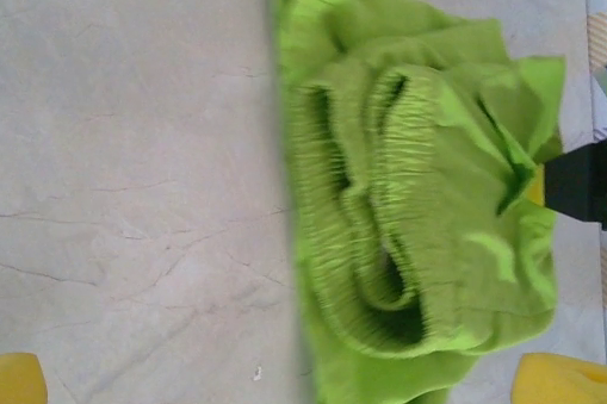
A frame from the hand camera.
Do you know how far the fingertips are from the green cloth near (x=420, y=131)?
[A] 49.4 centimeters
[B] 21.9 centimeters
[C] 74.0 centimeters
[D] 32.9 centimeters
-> [B] 21.9 centimeters
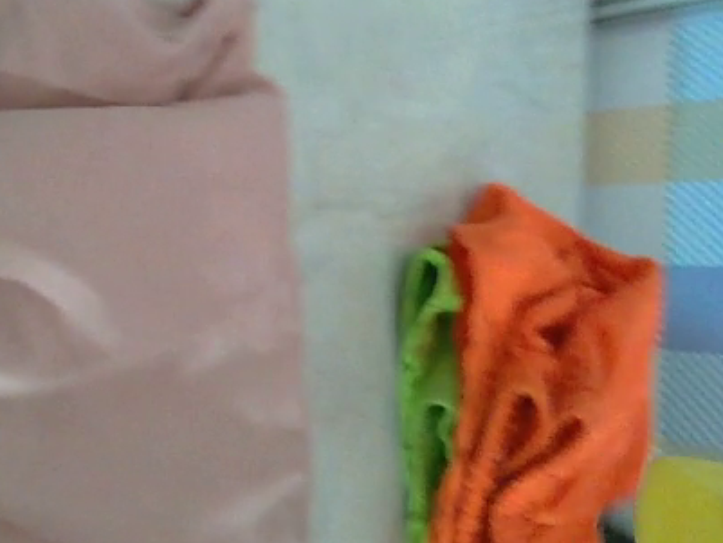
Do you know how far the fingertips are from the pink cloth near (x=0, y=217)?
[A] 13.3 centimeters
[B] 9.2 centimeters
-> [A] 13.3 centimeters
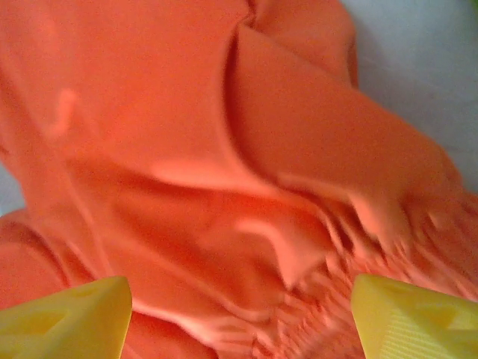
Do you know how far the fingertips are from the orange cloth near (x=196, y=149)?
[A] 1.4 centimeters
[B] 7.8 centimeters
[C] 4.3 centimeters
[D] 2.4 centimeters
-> [B] 7.8 centimeters
